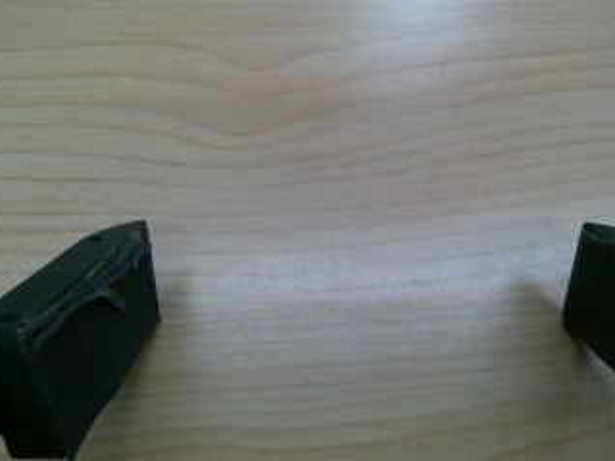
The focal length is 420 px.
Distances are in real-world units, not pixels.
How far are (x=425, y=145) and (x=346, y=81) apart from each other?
0.032 meters

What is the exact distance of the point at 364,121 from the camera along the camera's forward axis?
0.122 meters

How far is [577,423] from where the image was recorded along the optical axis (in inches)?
3.43

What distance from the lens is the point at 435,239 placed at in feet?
0.349

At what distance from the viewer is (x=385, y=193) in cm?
11.2

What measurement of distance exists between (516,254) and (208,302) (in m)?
0.077

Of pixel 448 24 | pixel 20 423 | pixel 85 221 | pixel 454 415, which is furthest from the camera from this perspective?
pixel 448 24

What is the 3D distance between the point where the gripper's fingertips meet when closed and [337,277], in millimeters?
13

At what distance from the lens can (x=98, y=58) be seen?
0.450 feet

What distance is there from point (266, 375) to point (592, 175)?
3.97 inches

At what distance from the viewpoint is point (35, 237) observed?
0.366 feet

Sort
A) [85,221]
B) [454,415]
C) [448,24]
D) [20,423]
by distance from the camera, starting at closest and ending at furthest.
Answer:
[20,423], [454,415], [85,221], [448,24]

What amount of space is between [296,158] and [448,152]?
43mm

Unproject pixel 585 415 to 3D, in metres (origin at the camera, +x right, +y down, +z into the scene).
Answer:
(0.060, 0.040, 0.088)

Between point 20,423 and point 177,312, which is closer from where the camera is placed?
point 20,423

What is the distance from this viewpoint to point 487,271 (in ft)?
0.334

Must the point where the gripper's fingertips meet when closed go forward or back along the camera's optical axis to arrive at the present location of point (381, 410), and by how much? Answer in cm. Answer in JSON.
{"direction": "back", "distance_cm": 2.1}

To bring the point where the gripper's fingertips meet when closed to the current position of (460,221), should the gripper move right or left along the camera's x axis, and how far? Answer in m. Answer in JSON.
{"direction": "right", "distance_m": 0.027}

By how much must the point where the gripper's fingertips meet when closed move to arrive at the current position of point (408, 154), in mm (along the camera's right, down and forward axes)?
(16, -23, 6)

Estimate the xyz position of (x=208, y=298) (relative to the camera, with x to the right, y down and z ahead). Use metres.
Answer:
(-0.024, 0.017, 0.103)

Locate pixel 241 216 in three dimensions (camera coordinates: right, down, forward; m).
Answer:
(-0.018, -0.004, 0.112)

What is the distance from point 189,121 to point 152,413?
7.9cm

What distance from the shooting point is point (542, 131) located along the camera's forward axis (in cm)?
11.8

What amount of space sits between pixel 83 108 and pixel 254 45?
0.186 ft

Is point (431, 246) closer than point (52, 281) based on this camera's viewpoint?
No

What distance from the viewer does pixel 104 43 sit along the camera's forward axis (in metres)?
0.140

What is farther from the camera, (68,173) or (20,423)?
(68,173)
